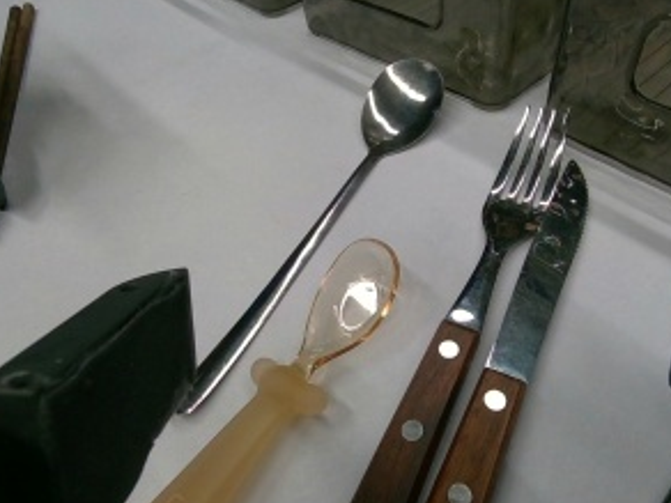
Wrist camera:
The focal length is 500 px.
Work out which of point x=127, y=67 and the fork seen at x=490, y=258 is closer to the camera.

the fork seen at x=490, y=258

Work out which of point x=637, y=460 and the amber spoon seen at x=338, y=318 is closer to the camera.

point x=637, y=460

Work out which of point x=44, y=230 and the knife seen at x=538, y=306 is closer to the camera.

the knife seen at x=538, y=306

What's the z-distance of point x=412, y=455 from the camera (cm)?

12.9 cm

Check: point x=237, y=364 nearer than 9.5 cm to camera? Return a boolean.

false

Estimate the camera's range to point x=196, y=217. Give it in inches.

8.5 in

